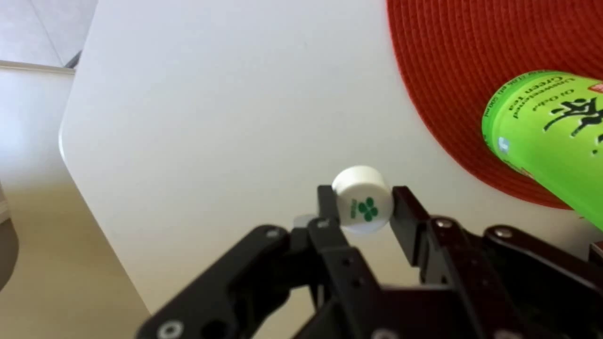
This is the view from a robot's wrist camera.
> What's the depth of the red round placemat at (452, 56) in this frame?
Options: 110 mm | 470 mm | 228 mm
228 mm
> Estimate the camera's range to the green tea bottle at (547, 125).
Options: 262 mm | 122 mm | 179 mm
179 mm
